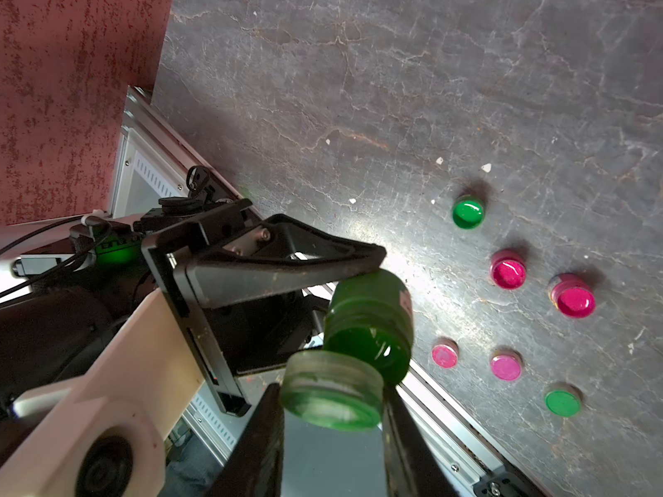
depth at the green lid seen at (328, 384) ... 8.2 cm
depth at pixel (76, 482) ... 7.2 cm
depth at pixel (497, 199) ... 29.8 cm
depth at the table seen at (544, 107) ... 26.2 cm
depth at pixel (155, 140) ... 51.6 cm
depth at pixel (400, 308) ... 10.0 cm
